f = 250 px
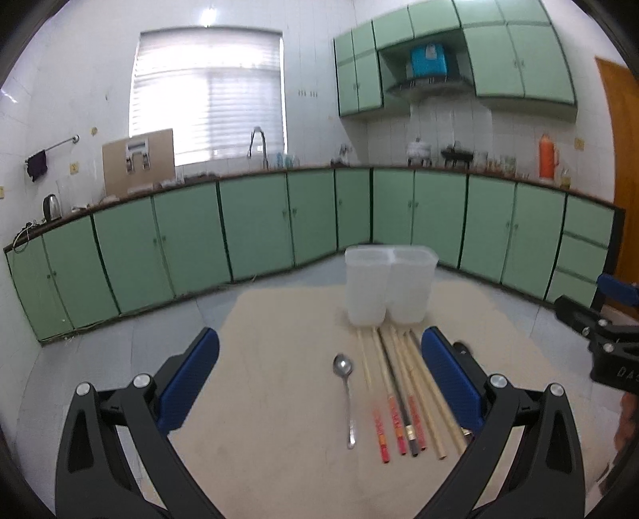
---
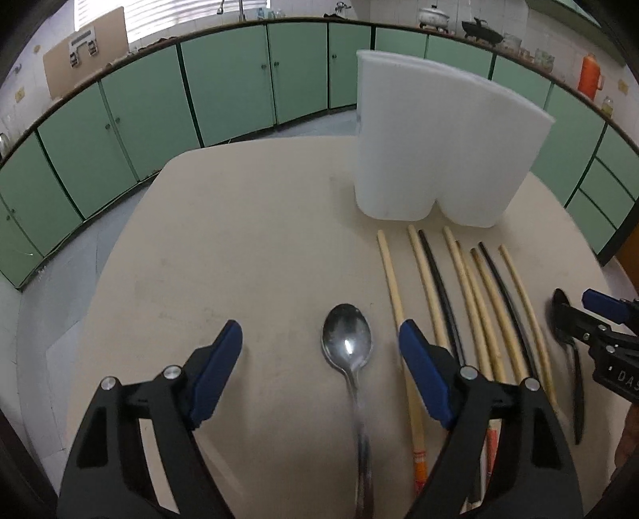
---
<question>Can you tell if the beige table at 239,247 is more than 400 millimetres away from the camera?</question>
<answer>no</answer>
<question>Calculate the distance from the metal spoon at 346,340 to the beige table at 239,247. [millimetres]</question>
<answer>approximately 101 millimetres</answer>
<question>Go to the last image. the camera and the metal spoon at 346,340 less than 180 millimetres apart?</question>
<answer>yes</answer>
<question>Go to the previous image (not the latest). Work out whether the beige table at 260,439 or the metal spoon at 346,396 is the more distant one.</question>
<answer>the metal spoon</answer>
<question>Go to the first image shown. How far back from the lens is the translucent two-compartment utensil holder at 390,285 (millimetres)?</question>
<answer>approximately 374 millimetres</answer>
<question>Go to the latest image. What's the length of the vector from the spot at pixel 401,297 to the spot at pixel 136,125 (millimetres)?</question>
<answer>approximately 1381 millimetres</answer>
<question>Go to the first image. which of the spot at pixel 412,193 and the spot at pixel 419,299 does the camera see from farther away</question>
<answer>the spot at pixel 412,193</answer>
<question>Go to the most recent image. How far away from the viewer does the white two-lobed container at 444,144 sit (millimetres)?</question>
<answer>approximately 124 millimetres</answer>
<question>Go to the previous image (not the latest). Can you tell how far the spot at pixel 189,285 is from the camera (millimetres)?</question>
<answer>approximately 1437 millimetres</answer>
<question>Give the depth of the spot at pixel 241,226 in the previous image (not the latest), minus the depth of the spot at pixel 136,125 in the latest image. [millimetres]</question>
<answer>717 millimetres</answer>
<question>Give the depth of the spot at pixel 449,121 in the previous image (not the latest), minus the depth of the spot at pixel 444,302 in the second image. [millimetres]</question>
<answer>1606 millimetres</answer>
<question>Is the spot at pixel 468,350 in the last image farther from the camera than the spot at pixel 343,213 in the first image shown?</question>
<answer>no</answer>
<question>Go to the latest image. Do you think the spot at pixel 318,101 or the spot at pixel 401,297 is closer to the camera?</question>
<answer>the spot at pixel 401,297</answer>
